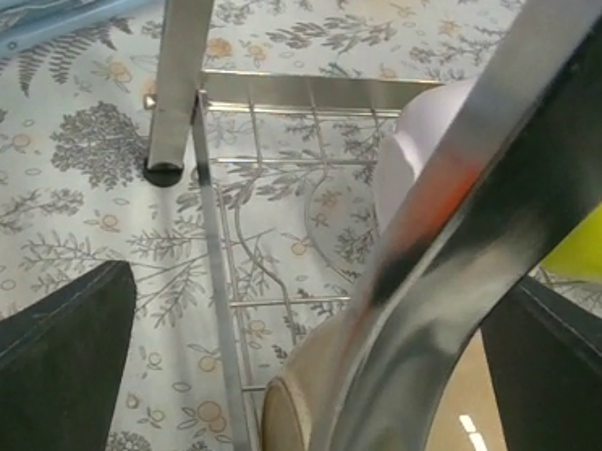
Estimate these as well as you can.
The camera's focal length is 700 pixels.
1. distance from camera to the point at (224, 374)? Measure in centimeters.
About 35.7 centimeters.
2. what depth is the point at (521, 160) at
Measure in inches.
The camera is 2.8 inches from the point at (521, 160).
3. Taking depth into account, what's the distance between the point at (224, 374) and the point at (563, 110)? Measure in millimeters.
approx 312 millimeters
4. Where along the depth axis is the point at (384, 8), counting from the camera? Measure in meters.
It's 0.546 meters away.
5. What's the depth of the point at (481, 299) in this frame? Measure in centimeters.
9.2 centimeters or so.
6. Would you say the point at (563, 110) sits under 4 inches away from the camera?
Yes.
